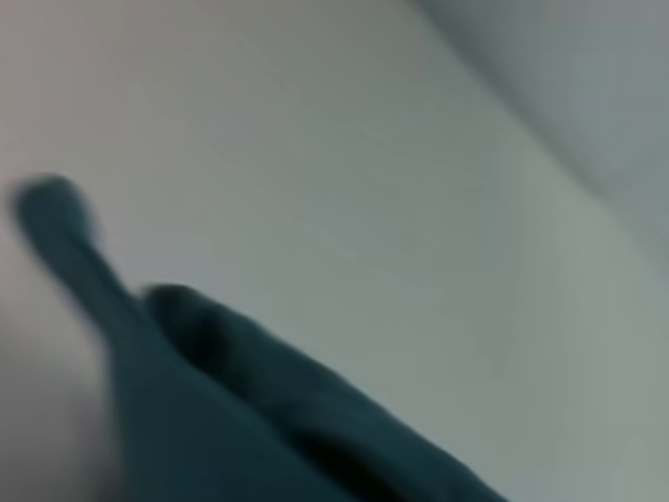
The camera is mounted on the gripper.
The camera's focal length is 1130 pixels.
(1) Can you tell if point column 354, row 185 is more than 100 cm away from the camera? (yes/no)
Solution: no
(2) Say whether point column 354, row 49 sits closer to the lens than point column 181, row 12 does. (yes/no)
Solution: no
(3) closer to camera: point column 541, row 474 or point column 287, row 256?
Solution: point column 287, row 256
(4) Assess if point column 6, row 120 is at a larger distance from the camera than point column 140, row 83. (yes/no)
Solution: no
(5) So how far is point column 181, row 12 from point column 287, row 256 in centimetres? Digits only.
Solution: 14.1
